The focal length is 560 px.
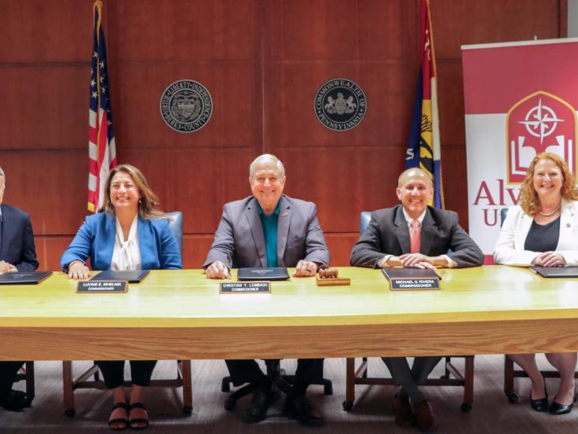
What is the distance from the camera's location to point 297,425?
2.53 meters

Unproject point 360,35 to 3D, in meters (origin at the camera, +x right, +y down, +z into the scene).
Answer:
(0.56, -1.41, 4.40)

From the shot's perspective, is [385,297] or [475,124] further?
[475,124]

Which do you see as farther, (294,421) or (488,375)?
(488,375)

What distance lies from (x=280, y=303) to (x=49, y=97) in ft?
11.1

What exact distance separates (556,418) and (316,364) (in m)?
1.12

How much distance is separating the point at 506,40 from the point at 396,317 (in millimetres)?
3509

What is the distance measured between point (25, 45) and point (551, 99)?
3913 mm

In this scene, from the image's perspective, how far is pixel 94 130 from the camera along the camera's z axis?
4.14 m

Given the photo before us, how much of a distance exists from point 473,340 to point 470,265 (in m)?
0.90

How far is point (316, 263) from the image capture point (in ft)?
8.50

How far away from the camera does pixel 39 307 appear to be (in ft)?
5.77

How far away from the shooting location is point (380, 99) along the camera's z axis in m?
4.43

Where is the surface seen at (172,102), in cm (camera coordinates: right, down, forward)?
(-91, -89, 440)

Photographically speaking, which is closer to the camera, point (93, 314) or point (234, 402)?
point (93, 314)

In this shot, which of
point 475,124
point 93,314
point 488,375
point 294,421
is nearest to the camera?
point 93,314

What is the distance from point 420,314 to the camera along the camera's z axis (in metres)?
1.64

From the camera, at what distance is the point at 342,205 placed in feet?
14.8

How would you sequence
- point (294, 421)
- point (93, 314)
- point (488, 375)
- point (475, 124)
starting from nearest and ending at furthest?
point (93, 314)
point (294, 421)
point (488, 375)
point (475, 124)

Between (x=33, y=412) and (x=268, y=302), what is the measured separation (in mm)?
1600

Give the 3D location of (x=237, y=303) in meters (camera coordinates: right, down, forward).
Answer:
(-0.16, 0.28, 1.80)

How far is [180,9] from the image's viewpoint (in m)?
4.35

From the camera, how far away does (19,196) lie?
445 cm
